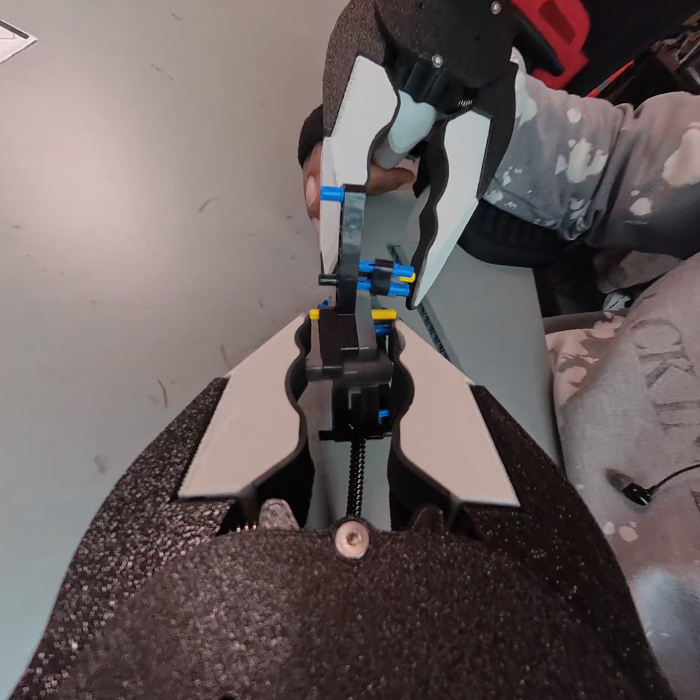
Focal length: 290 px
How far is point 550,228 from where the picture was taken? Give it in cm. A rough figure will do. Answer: 35 centimetres
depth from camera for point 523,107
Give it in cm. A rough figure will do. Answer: 25 centimetres
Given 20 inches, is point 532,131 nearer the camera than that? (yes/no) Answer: Yes
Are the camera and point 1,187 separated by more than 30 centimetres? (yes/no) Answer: No
